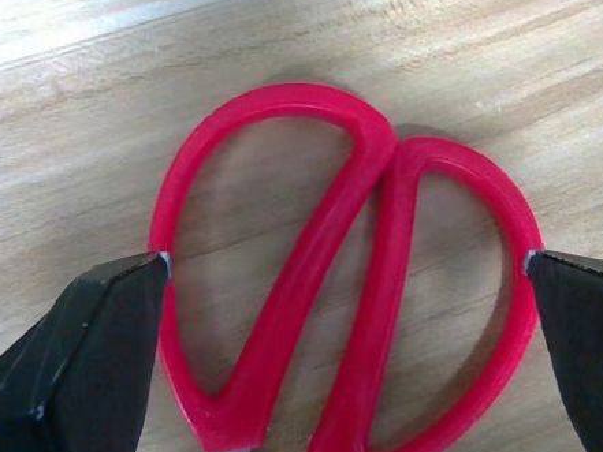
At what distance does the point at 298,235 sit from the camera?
4.87 inches

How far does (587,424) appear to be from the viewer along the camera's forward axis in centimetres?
8.3

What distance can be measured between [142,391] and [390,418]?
5.8 centimetres

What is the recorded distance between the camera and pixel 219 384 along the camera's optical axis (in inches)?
4.69

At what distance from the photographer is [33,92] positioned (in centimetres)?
12.6

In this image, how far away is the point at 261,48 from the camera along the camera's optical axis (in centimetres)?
13.0

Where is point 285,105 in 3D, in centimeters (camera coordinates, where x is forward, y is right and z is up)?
(12.2, -0.4, 2.7)

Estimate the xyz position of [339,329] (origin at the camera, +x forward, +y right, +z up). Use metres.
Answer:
(0.122, 0.009, -0.023)

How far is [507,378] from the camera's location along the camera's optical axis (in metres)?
0.120

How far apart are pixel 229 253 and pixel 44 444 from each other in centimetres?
6.6

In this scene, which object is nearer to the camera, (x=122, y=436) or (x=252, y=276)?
(x=122, y=436)

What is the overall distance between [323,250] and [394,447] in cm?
4.7

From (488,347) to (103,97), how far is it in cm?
10.7

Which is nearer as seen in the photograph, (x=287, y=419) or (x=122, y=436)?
(x=122, y=436)

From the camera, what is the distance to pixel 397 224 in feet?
0.397

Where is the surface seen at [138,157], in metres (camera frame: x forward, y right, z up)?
(0.125, -0.037, 0.016)

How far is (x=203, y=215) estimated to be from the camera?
123mm

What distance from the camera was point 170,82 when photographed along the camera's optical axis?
12.7 centimetres

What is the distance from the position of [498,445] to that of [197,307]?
75 millimetres

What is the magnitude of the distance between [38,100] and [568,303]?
0.119m
